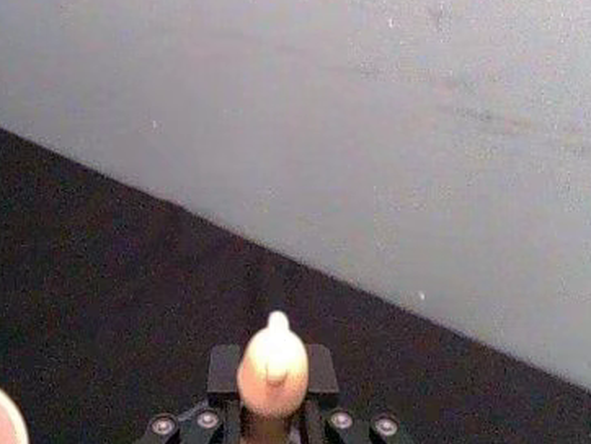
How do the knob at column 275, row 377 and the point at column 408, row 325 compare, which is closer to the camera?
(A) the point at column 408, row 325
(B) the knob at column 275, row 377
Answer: (B) the knob at column 275, row 377
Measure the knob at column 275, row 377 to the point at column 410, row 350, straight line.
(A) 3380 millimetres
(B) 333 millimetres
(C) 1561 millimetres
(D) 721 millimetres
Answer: (B) 333 millimetres
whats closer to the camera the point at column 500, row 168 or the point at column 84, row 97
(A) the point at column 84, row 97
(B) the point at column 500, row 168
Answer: (B) the point at column 500, row 168
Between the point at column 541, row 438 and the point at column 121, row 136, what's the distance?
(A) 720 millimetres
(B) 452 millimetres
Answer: (B) 452 millimetres
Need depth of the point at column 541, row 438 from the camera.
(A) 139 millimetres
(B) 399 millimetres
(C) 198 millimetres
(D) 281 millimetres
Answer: (B) 399 millimetres
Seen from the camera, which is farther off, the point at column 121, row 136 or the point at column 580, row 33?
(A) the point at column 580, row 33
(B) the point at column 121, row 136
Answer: (B) the point at column 121, row 136
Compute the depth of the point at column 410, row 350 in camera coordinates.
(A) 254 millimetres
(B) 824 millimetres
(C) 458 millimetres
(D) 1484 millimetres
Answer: (C) 458 millimetres
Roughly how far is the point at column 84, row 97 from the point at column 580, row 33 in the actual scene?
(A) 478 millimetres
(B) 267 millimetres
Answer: (A) 478 millimetres
